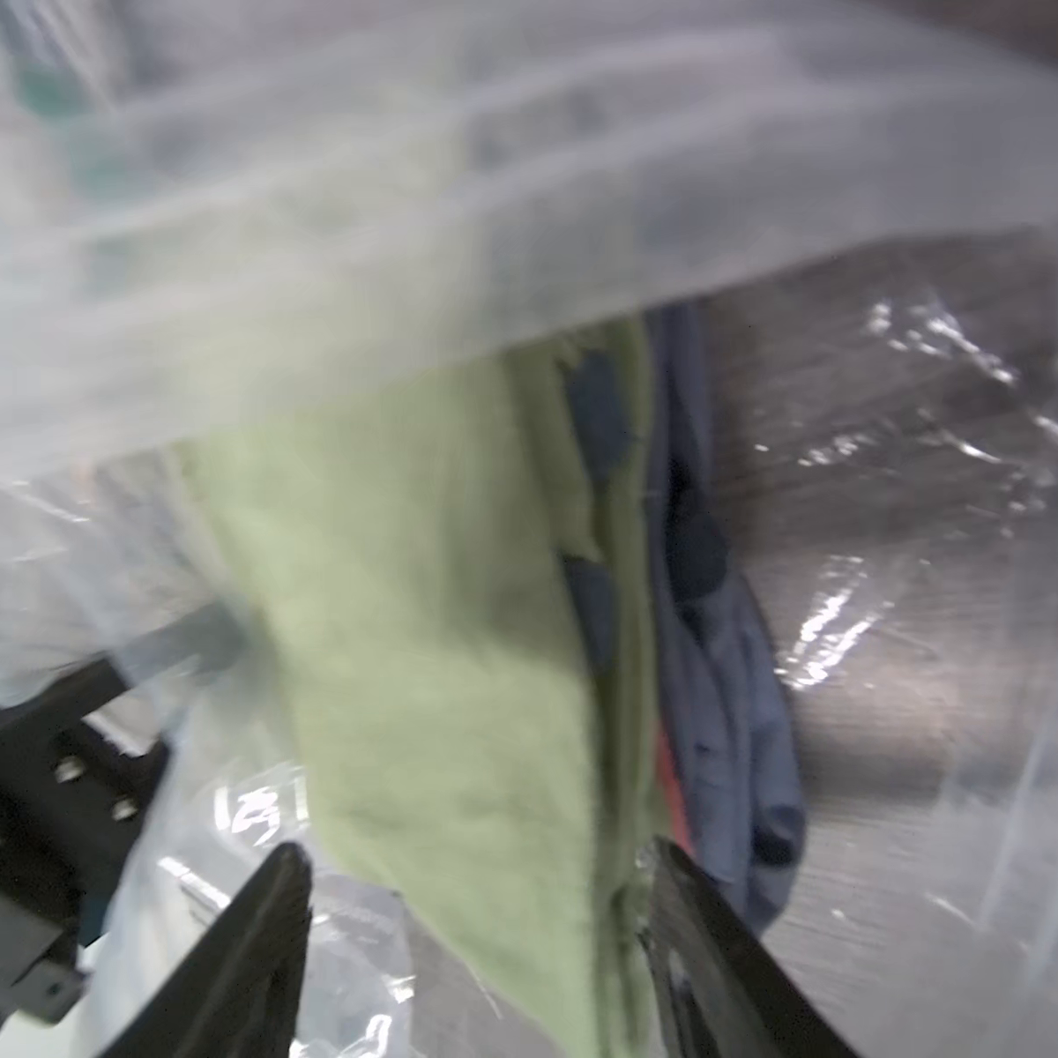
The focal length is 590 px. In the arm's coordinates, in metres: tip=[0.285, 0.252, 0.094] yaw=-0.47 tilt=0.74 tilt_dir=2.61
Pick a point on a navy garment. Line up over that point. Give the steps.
Navy garment: pixel (723, 696)
Spot straight below the gripper: (591, 779)
Offset right in the picture: about 0.010 m
Offset up in the picture: about 0.004 m
Picture right, in the arm's axes = (cos(yaw), sin(yaw)) = (cos(-0.47), sin(-0.47)) = (0.892, -0.453)
Picture up, in the arm's axes = (-sin(yaw), cos(yaw)) = (0.453, 0.892)
Move = offset right * picture right + offset up * picture up = 0.010 * (0.892, -0.453) + 0.004 * (0.453, 0.892) = (0.011, -0.001) m
Goal = tip + move = (0.285, 0.252) + (0.011, -0.001) = (0.296, 0.251) m
Distance to move = sqrt(0.011^2 + (-0.001)^2) = 0.011 m
Lined up already (within 0.02 m)? 0.011 < 0.02, so yes
